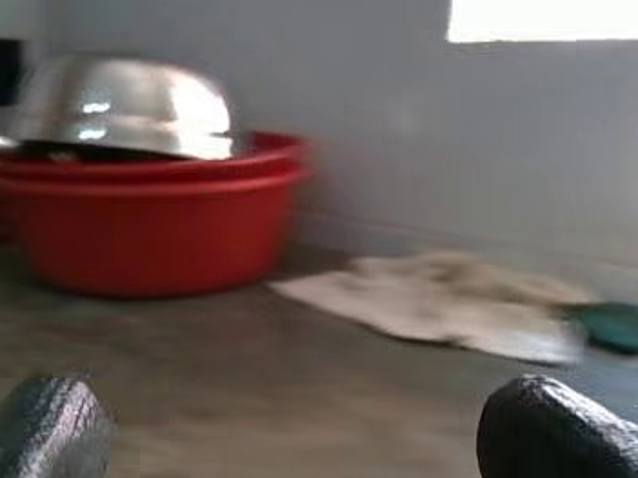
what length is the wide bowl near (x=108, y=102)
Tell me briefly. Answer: Physically, the wide bowl near (x=108, y=102) is about 171 mm in length.
